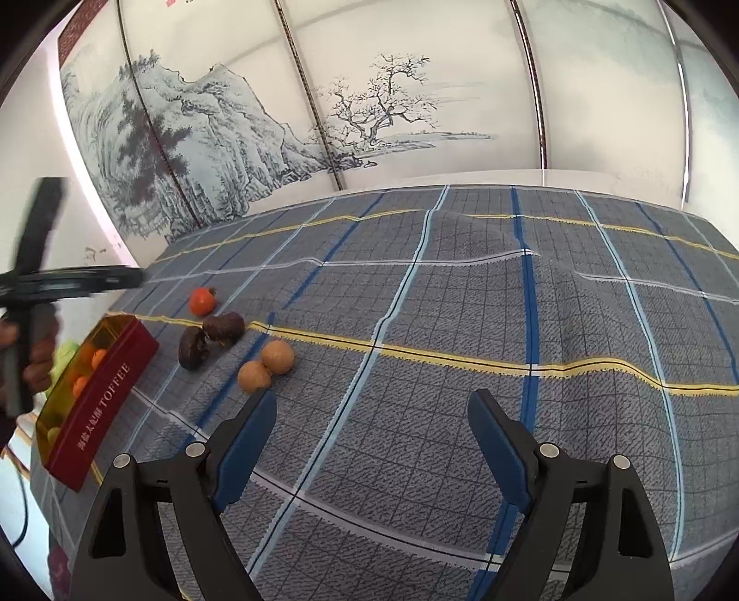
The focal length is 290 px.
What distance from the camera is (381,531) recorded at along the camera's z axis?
104 mm

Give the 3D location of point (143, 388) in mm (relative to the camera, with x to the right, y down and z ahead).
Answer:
(-249, 82, 231)

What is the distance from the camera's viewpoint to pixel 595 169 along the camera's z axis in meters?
0.432

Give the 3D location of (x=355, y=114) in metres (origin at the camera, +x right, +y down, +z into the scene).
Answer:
(-0.034, -0.443, 0.525)

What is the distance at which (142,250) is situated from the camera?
0.866 m

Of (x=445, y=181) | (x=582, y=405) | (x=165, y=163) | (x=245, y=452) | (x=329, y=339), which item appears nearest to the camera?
(x=245, y=452)

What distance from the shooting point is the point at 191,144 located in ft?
1.913

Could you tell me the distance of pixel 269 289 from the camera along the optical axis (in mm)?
298

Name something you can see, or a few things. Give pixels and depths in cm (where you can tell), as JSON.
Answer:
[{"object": "red toffee tin", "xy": [106, 402]}, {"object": "checked tablecloth", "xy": [463, 324], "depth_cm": 18.9}]

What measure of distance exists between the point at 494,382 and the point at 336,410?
96mm

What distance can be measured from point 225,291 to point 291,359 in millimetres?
199

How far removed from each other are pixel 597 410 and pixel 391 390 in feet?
0.404

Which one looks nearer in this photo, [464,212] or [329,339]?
[329,339]

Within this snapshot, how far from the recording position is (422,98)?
1.527 feet

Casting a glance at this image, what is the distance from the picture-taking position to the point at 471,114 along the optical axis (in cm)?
46.0

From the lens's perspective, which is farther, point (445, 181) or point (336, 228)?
point (445, 181)

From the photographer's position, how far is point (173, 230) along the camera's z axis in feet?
2.601

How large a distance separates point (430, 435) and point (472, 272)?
146 millimetres
